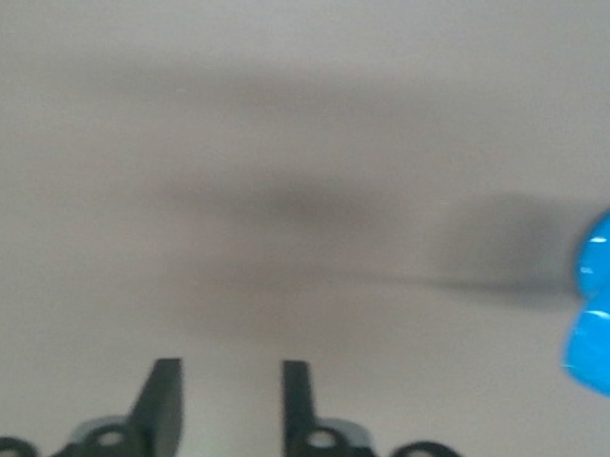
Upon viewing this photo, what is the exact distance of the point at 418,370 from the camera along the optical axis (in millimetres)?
637

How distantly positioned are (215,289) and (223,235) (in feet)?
0.20

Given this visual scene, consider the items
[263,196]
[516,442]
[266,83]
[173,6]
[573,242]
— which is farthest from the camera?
[516,442]

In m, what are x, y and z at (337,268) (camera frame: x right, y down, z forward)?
(0.031, 0.038, 0.584)

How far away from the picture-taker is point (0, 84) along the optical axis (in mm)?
490

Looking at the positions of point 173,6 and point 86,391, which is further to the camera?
point 86,391

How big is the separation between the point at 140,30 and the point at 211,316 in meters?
0.29

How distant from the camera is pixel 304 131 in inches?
20.74

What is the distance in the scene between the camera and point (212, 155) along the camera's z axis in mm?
530

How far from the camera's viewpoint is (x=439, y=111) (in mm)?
529

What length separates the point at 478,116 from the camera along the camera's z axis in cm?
53.3

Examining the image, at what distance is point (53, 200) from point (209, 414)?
28.4 centimetres

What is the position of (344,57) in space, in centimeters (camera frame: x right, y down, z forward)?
(3.5, -15.0, 50.4)

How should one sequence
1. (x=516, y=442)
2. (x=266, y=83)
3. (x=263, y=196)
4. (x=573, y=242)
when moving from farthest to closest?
(x=516, y=442), (x=573, y=242), (x=263, y=196), (x=266, y=83)

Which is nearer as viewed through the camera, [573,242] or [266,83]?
[266,83]

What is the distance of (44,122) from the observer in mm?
506

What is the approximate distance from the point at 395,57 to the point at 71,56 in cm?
28.4

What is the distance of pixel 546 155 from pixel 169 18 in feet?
1.20

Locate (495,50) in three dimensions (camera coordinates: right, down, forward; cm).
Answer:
(16.7, -15.7, 51.1)

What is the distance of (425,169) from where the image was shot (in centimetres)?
54.9

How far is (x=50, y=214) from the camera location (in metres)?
0.54

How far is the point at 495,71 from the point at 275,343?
13.41 inches

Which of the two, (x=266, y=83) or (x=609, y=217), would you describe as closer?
(x=266, y=83)
